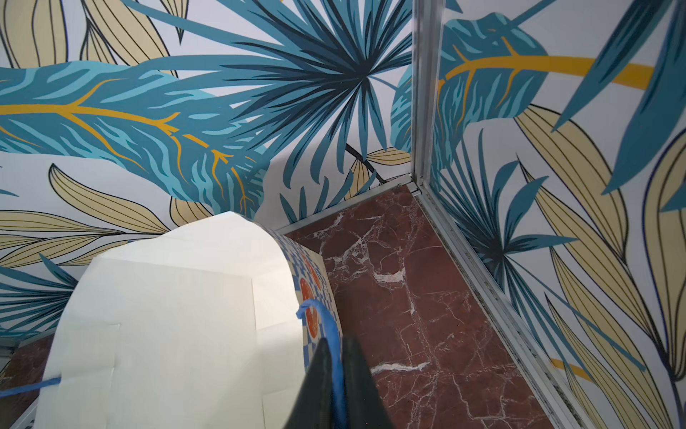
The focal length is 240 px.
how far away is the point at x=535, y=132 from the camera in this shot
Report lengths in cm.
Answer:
28 centimetres
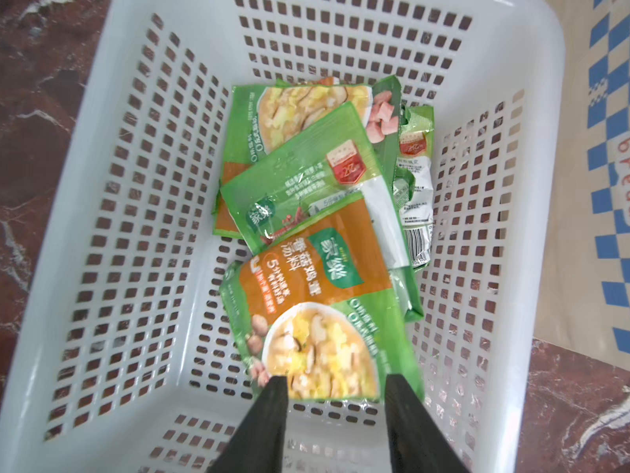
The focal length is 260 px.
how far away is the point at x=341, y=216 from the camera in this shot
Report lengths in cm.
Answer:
19 centimetres
